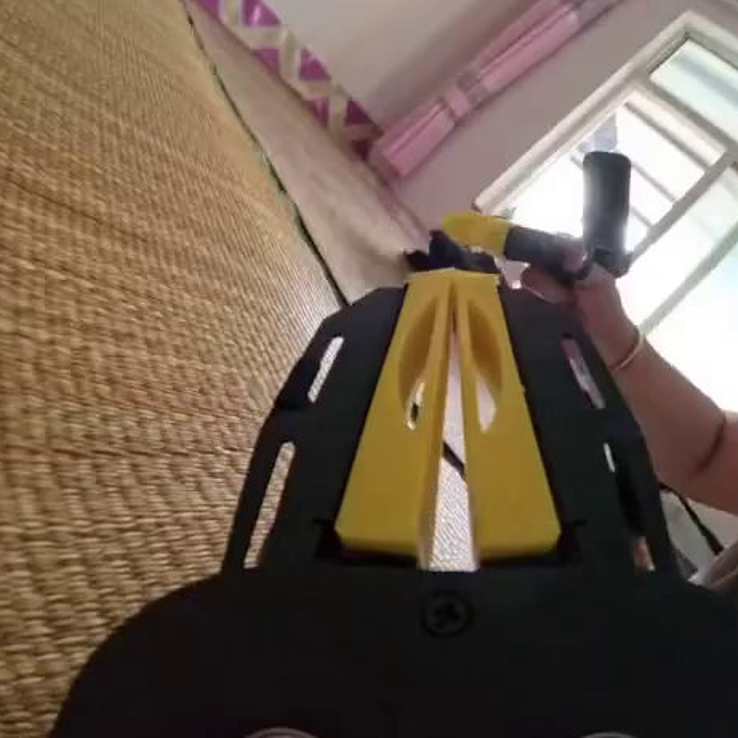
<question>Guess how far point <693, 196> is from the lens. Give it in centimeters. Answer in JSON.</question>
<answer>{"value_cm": 211.1}</answer>
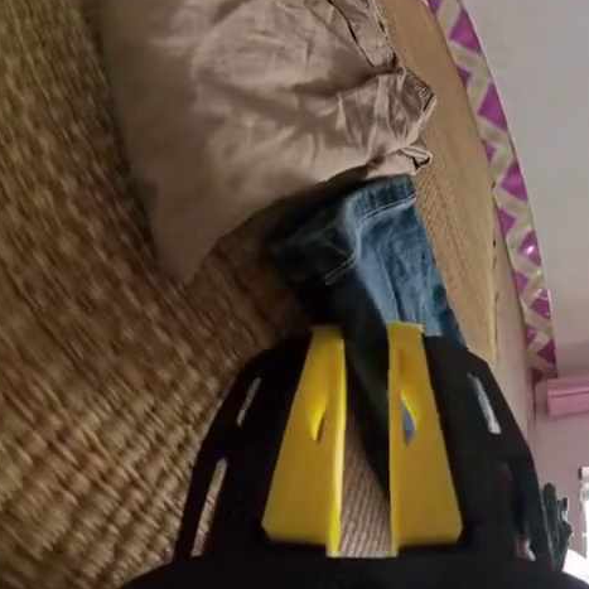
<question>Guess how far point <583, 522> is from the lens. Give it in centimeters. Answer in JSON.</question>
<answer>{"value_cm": 157.1}</answer>
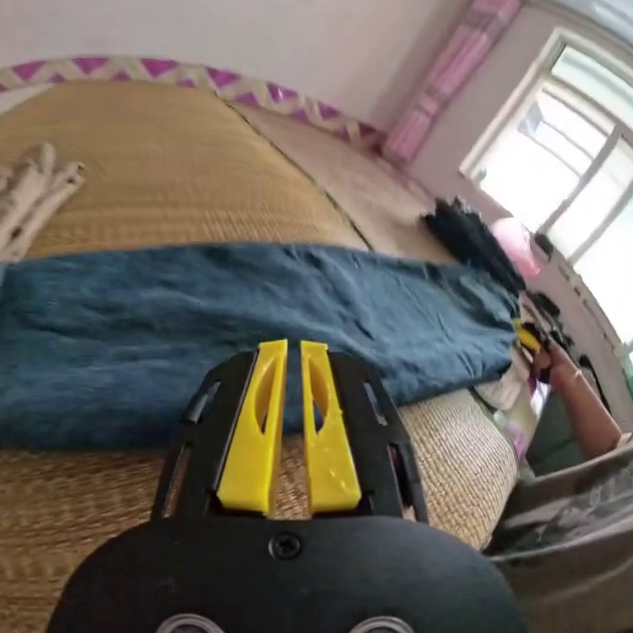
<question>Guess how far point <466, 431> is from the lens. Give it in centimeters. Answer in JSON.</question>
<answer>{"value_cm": 37.9}</answer>
